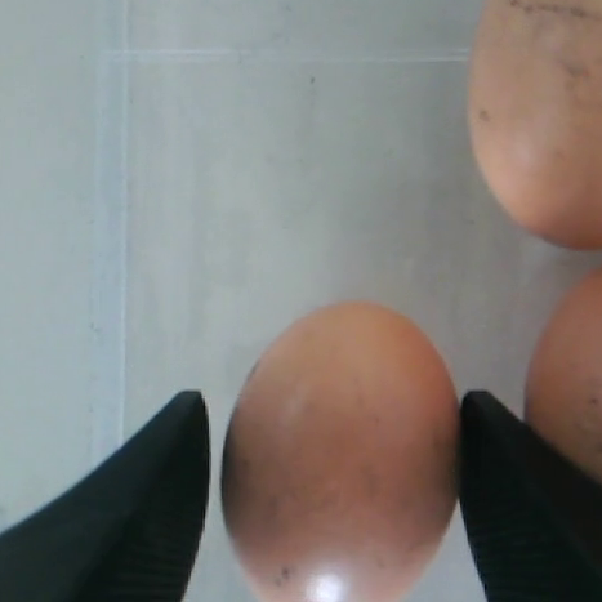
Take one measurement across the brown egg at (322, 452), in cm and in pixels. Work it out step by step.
Real size ≈ 3.8 cm
Edges: (224, 452), (455, 452)
Size in pixels = 455 − 224 = 231 px
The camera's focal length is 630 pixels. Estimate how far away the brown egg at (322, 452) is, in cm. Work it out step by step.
Depth = focal length × real size / size in pixels = 630 × 3.8 / 231 = 10.4 cm
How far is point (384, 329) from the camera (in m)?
0.11
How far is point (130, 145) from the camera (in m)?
0.15
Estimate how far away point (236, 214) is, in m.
0.14
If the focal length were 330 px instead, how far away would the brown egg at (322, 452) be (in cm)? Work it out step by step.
Depth = focal length × real size / size in pixels = 330 × 3.8 / 231 = 5.4 cm
